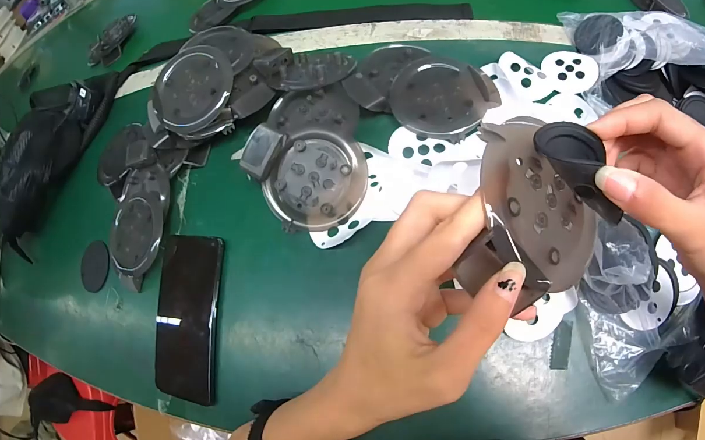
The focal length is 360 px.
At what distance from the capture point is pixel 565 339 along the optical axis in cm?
24.0

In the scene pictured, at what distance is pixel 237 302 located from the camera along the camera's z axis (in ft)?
0.995

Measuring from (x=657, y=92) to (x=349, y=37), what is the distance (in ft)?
1.156

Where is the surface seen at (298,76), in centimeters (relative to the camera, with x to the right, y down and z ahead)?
(-5.6, -14.0, 32.9)

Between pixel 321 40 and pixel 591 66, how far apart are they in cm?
30.1

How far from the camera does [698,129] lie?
0.105 metres

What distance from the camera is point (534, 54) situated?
0.316 meters

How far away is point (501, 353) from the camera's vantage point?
0.246 meters

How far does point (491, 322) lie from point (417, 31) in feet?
1.107

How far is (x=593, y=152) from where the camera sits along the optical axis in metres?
0.148

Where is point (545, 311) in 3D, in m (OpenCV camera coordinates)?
(0.150, 0.074, 0.247)

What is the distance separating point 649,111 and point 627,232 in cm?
7.9

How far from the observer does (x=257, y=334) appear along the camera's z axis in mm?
292

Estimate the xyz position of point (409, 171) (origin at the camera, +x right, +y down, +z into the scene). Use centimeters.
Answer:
(4.8, -4.1, 29.9)

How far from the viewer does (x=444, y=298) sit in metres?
0.179

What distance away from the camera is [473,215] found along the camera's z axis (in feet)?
0.472

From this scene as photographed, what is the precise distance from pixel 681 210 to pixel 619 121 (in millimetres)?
53
